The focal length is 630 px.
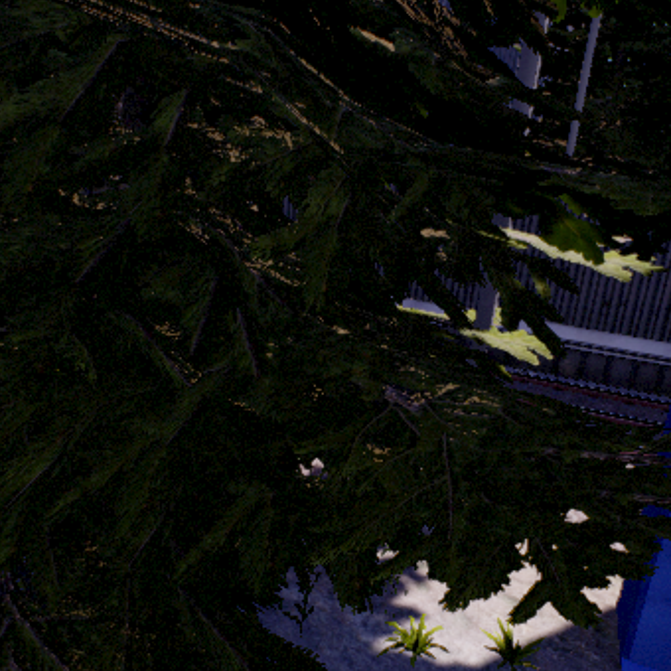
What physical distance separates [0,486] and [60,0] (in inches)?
66.0

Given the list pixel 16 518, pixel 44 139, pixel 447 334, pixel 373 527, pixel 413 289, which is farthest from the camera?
pixel 413 289

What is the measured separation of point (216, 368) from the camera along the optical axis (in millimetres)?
2747

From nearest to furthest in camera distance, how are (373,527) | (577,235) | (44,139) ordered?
(373,527) → (44,139) → (577,235)

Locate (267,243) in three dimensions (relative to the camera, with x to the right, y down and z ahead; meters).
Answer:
(-0.24, -0.32, 2.41)

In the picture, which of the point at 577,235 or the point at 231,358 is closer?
the point at 231,358

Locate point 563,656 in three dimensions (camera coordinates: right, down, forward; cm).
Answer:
(192, 271, 490)

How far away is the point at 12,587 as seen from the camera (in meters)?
2.02

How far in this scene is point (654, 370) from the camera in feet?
36.2

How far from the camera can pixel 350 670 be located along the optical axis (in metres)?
4.55

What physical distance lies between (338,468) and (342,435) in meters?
0.21

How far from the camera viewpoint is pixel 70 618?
196 centimetres

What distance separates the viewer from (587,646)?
199 inches

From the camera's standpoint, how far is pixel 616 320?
11.3m

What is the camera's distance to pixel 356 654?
186 inches

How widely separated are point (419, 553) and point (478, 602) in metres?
4.67

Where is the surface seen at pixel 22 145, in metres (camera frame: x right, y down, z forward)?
(-1.22, -0.73, 2.70)

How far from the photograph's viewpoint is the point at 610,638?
17.0 feet

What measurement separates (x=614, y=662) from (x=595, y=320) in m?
7.64

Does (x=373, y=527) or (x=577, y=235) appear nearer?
(x=373, y=527)

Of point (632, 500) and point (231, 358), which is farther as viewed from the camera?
point (231, 358)

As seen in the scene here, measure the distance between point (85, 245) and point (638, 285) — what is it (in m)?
10.5

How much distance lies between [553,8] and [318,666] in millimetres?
3718
